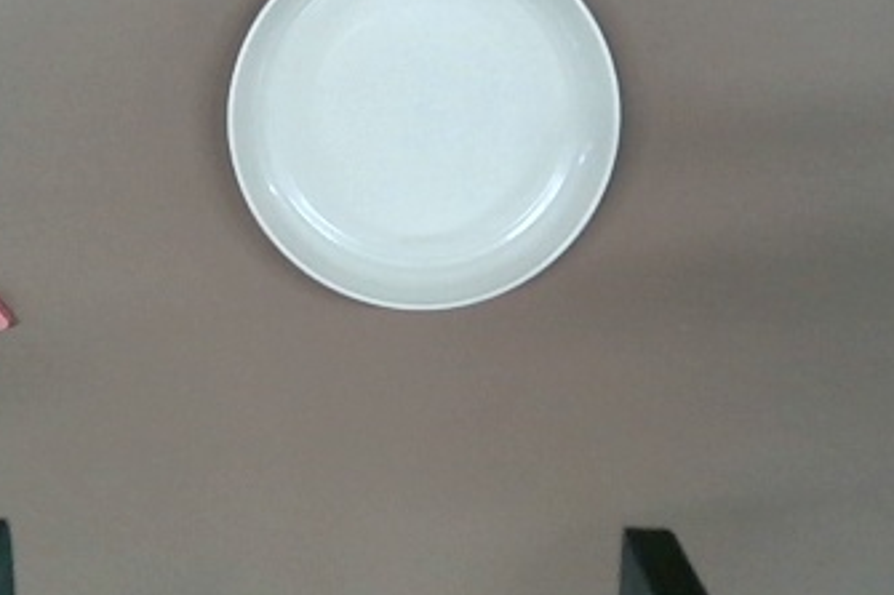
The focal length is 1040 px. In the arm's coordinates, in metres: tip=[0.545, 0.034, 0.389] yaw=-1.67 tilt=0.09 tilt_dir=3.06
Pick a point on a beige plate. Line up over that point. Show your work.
Beige plate: pixel (428, 121)
Spot straight below the gripper: (364, 136)
Gap right in the image ≈ 0.033 m
Gap up in the image ≈ 0.007 m
Image right, in the arm's axes = (cos(yaw), sin(yaw)) = (cos(-1.67), sin(-1.67)) = (-0.099, -0.995)
Image up, in the arm's axes = (-sin(yaw), cos(yaw)) = (0.995, -0.099)
Move = gap right × image right + gap up × image up = 0.033 × (-0.099, -0.995) + 0.007 × (0.995, -0.099) = (0.004, -0.034) m
New position = tip + move = (0.545, 0.034) + (0.004, -0.034) = (0.549, 0.000) m
Length of the move = √(0.004² + (-0.034)²) = 0.034 m
Lined up to begin with (within 0.02 m)? 0.034 ≥ 0.02, so no
